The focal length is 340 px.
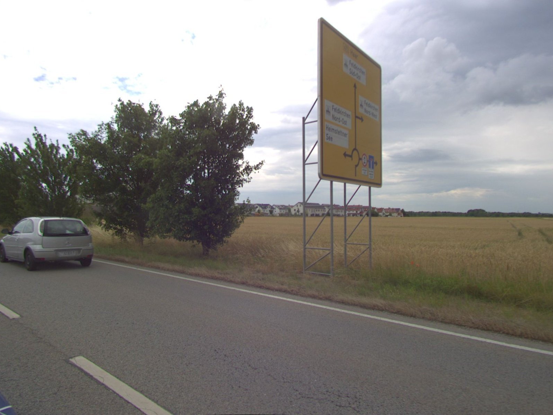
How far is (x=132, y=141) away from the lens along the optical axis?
13654mm

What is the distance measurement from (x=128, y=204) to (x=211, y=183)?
7.01 metres

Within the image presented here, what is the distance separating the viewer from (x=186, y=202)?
37.5 ft

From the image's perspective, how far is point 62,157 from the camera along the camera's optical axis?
20904mm

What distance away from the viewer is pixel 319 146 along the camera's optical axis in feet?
24.9

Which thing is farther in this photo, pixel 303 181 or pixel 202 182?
pixel 202 182

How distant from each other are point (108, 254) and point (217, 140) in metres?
5.63

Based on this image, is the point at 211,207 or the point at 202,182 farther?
the point at 202,182

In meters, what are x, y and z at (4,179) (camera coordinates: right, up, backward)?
(-21.55, 2.14, -25.73)

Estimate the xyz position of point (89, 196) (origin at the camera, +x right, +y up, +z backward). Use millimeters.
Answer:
(-8707, 483, -15431)

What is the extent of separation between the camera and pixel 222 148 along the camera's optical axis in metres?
11.5

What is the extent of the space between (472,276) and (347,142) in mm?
4444

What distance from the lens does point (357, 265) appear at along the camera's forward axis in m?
10.9

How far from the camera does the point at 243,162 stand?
536 inches

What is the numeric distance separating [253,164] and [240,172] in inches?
23.1

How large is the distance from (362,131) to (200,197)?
5.45 m

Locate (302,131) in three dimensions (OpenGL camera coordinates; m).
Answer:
(0.63, 1.80, -8.52)

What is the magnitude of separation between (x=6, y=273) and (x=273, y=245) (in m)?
9.89

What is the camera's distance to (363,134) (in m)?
9.37

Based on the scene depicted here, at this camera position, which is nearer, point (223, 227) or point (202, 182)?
point (223, 227)

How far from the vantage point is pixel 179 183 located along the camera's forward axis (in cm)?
1123

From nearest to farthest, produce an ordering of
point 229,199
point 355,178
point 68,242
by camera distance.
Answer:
1. point 68,242
2. point 355,178
3. point 229,199

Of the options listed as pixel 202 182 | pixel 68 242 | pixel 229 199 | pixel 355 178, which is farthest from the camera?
pixel 202 182
